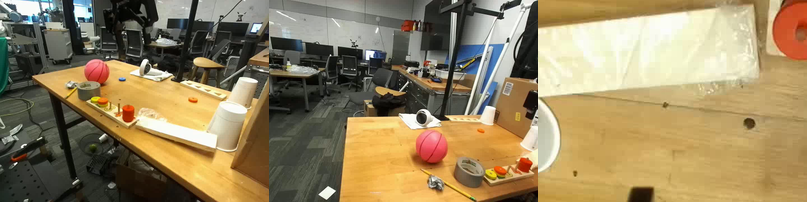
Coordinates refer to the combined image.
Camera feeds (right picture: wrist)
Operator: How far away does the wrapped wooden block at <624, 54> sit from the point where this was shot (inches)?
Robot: 14.8
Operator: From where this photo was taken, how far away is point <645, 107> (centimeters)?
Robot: 41.6
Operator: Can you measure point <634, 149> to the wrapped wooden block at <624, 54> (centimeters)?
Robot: 9.3
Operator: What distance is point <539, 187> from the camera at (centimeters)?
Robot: 47.4
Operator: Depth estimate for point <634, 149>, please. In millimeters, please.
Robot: 432
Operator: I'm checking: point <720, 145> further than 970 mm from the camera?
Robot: No.
